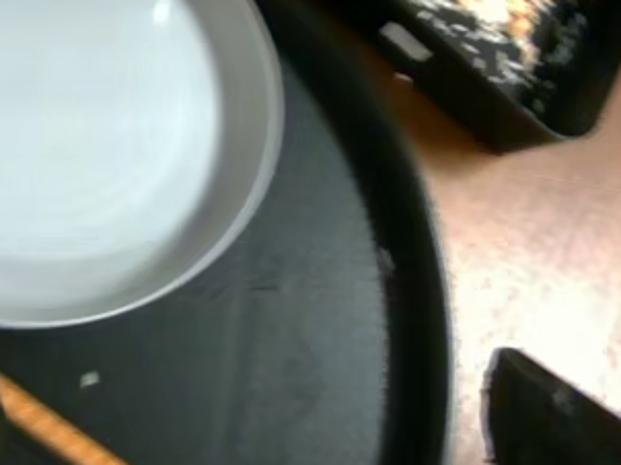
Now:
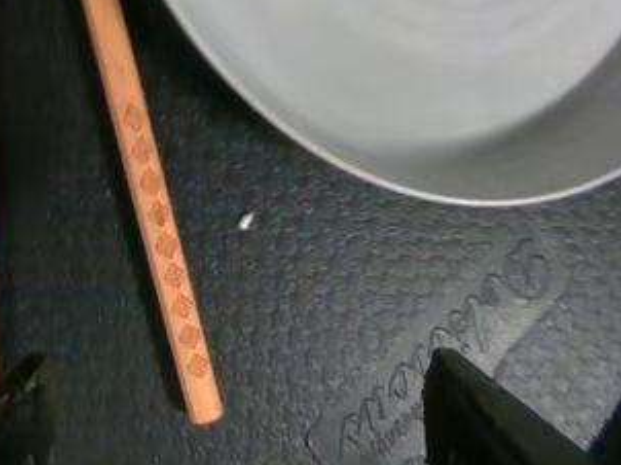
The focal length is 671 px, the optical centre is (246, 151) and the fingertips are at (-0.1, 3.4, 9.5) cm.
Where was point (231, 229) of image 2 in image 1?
[84, 389]
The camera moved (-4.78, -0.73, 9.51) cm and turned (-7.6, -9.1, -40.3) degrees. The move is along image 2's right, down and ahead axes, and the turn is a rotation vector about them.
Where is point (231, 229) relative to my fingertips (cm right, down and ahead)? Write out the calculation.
Same point in image 1: (84, 389)
Lens distortion: small
Without the rotation = (84, 389) rotated by (7.6, 9.1, 40.3) degrees = (110, 178)
Parallax in x = 110 - 231 = -121 px
Pixels from centre = 110 - 246 = -136 px
Depth = (focal length · move right - pixels from centre · move ahead) / parallax = (671 · (-4.78) - (-136) · 9.51) / (-121) = (-3207.38 - (-1293.36)) / (-121) = -1914.02 / (-121) = 15.8 cm
Right of the camera = (x - centre x) · depth / focal length = (231 - 246) · 15.8 / 671 = -0.4 cm
Down from the camera = (y - centre y) · depth / focal length = (229 - 151) · 15.8 / 671 = 1.8 cm
From the fingertips = (right, down, depth) - fingertips = (-0.4, 1.8, 15.8) - (-0.1, 3.4, 9.5) = (-0.3, -1.6, 6.3) cm
If I closed now, would that point be between the fingertips? no
